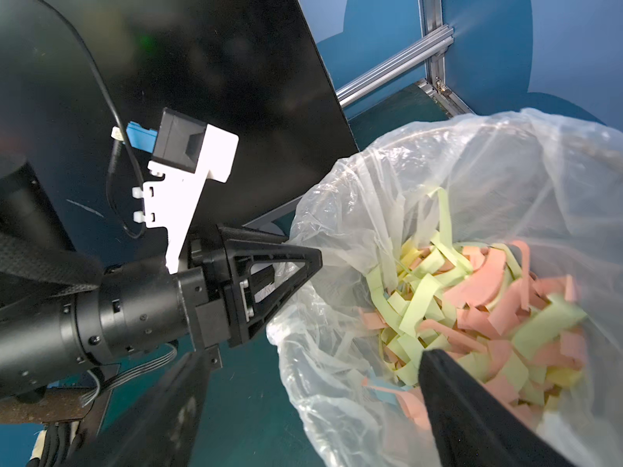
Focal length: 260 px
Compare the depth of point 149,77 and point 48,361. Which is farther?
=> point 149,77
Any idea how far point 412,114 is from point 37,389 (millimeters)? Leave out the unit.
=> 689
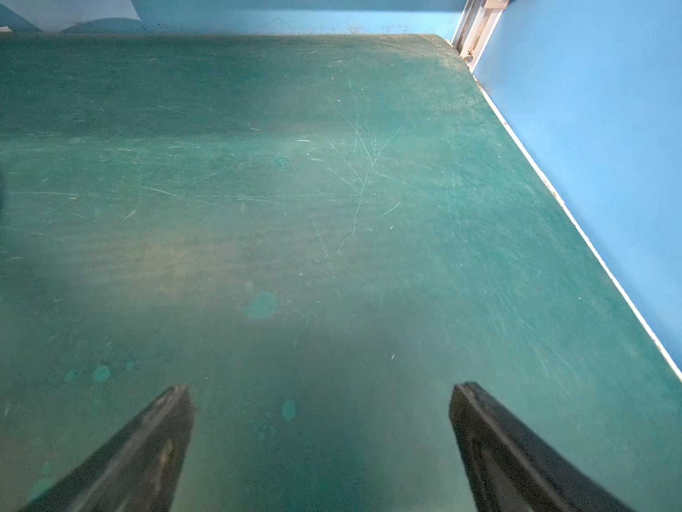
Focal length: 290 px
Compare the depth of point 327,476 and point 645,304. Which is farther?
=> point 645,304
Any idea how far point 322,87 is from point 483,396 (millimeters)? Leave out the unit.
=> 296
